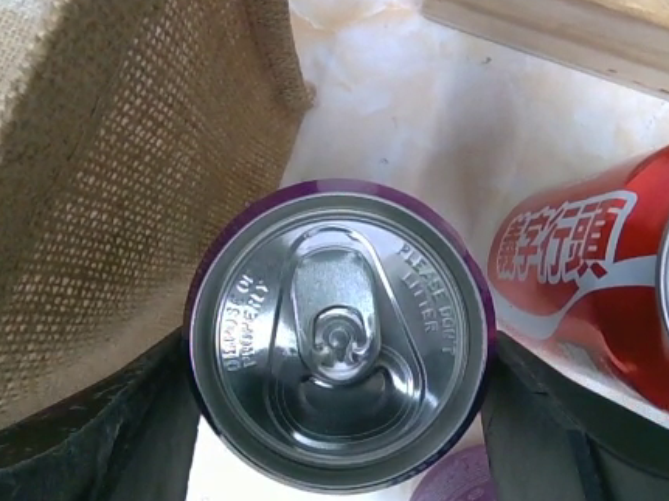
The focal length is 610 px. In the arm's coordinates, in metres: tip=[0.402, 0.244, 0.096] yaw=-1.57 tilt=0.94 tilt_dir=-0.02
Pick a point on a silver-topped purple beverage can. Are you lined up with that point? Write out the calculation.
Silver-topped purple beverage can: pixel (340, 317)
Going straight down, the gripper lands at: (347, 343)
Error right in the picture ≈ -0.003 m
Error up in the picture ≈ 0.007 m
Picture right, in the arm's axes = (cos(yaw), sin(yaw)) = (cos(-1.57), sin(-1.57)) = (0.001, -1.000)
Picture up, in the arm's axes = (-sin(yaw), cos(yaw)) = (1.000, 0.001)
Move = error right × picture right + error up × picture up = -0.003 × (0.001, -1.000) + 0.007 × (1.000, 0.001) = (0.007, 0.003) m
Target = tip + move = (0.402, 0.244) + (0.007, 0.003) = (0.409, 0.247) m
Length of the move = √(0.007² + 0.003²) = 0.008 m
Lined up (within 0.02 m)? 0.008 < 0.02, so yes
